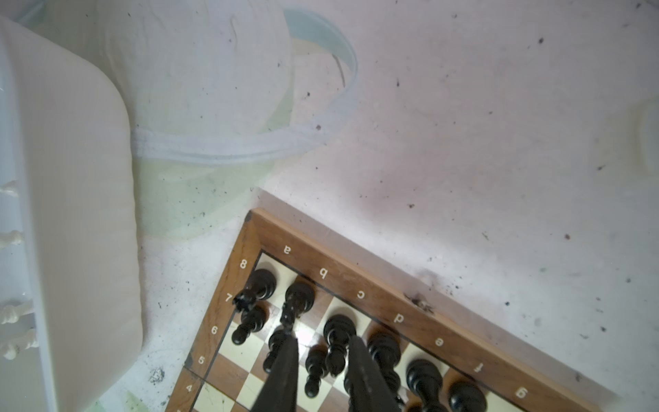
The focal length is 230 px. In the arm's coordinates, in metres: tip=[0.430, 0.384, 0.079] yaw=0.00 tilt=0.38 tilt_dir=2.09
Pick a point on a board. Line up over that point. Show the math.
Board: pixel (223, 376)
Spot straight below the gripper: (335, 295)
Offset right in the picture ~ -0.079 m
Offset up in the picture ~ -0.062 m
Picture right, in the arm's axes = (cos(yaw), sin(yaw)) = (cos(0.00), sin(0.00)) = (1.000, 0.000)
Picture up, in the arm's axes = (-sin(yaw), cos(yaw)) = (0.000, 1.000)
Move = offset right * picture right + offset up * picture up = -0.079 * (1.000, 0.000) + (-0.062) * (0.000, 1.000) = (-0.079, -0.062) m
Target = tip + move = (0.430, 0.384) + (-0.079, -0.062) = (0.351, 0.322) m
Length of the move = sqrt((-0.079)**2 + (-0.062)**2) = 0.100 m
Lined up already (within 0.02 m)? 0.100 >= 0.02, so no
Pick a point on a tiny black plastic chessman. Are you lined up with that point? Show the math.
Tiny black plastic chessman: pixel (262, 282)
Spot straight below the gripper: (335, 295)
Offset right in the picture ~ -0.043 m
Offset up in the picture ~ 0.009 m
Picture right, in the arm's axes = (cos(yaw), sin(yaw)) = (cos(0.00), sin(0.00)) = (1.000, 0.000)
Picture up, in the arm's axes = (-sin(yaw), cos(yaw)) = (0.000, 1.000)
Move = offset right * picture right + offset up * picture up = -0.043 * (1.000, 0.000) + 0.009 * (0.000, 1.000) = (-0.043, 0.009) m
Target = tip + move = (0.430, 0.384) + (-0.043, 0.009) = (0.387, 0.393) m
Length of the move = sqrt((-0.043)**2 + 0.009**2) = 0.044 m
Lined up (within 0.02 m)? 0.044 >= 0.02, so no
